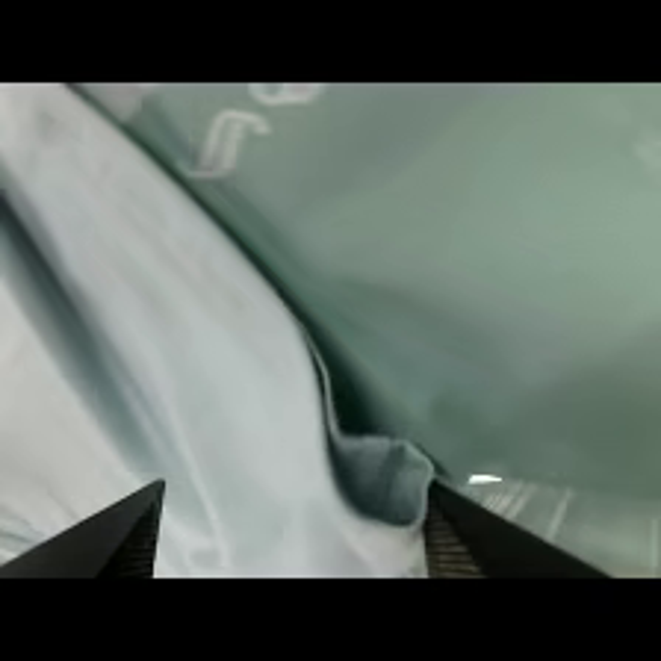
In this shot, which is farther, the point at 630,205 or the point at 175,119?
the point at 175,119

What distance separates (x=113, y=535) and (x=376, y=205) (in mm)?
94

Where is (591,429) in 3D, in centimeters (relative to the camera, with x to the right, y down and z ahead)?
(6.4, 1.3, 14.1)

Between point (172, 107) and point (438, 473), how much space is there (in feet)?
0.38

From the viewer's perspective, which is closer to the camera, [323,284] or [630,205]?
[630,205]

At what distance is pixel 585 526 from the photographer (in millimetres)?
158

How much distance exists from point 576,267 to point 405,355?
50mm

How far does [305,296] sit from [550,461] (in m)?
0.07

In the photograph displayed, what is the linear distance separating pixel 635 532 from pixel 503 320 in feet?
0.18

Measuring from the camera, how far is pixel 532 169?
0.12 meters

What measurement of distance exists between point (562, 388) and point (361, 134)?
67 millimetres

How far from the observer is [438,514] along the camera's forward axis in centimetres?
17.8

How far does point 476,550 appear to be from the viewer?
0.15m

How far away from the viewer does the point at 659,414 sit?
129 mm

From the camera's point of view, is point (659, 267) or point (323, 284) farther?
point (323, 284)

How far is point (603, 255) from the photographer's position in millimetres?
119

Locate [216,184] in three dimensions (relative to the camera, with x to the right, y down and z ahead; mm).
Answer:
(-18, -47, 174)

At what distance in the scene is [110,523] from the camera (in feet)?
0.52

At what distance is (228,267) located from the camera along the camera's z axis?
19.0 cm

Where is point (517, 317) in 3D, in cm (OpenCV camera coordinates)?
(4.7, -1.0, 13.8)

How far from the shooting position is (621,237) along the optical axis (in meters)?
0.12
